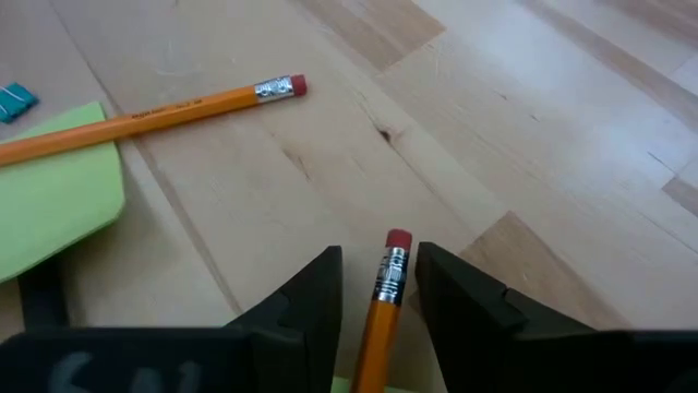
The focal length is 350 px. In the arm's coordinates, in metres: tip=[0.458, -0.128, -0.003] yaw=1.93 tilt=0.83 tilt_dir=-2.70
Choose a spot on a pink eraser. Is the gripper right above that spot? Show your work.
Pink eraser: pixel (299, 85)
Going straight down, the gripper lands at: (383, 261)
Offset right in the picture ≈ -0.030 m
Offset up in the picture ≈ 0.070 m
Picture right, in the arm's axes = (cos(yaw), sin(yaw)) = (cos(1.93), sin(1.93)) = (-0.352, 0.936)
Picture up, in the arm's axes = (-sin(yaw), cos(yaw)) = (-0.936, -0.352)
Move = offset right · picture right + offset up · picture up = -0.030 · (-0.352, 0.936) + 0.070 · (-0.936, -0.352) = (-0.055, -0.053) m
New position = tip + move = (0.458, -0.128) + (-0.055, -0.053) = (0.403, -0.181) m
Distance to move = √((-0.055)² + (-0.053)²) = 0.076 m
Lined up (within 0.02 m)? 0.076 ≥ 0.02, so no
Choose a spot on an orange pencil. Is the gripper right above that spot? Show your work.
Orange pencil: pixel (275, 88)
Going straight down, the gripper lands at: (383, 261)
Offset right in the picture ≈ -0.040 m
Offset up in the picture ≈ 0.068 m
Picture right, in the arm's axes = (cos(yaw), sin(yaw)) = (cos(1.93), sin(1.93)) = (-0.352, 0.936)
Picture up, in the arm's axes = (-sin(yaw), cos(yaw)) = (-0.936, -0.352)
Move = offset right · picture right + offset up · picture up = -0.040 · (-0.352, 0.936) + 0.068 · (-0.936, -0.352) = (-0.050, -0.061) m
New position = tip + move = (0.458, -0.128) + (-0.050, -0.061) = (0.408, -0.189) m
Distance to move = √((-0.050)² + (-0.061)²) = 0.079 m
Lined up (within 0.02 m)? 0.079 ≥ 0.02, so no
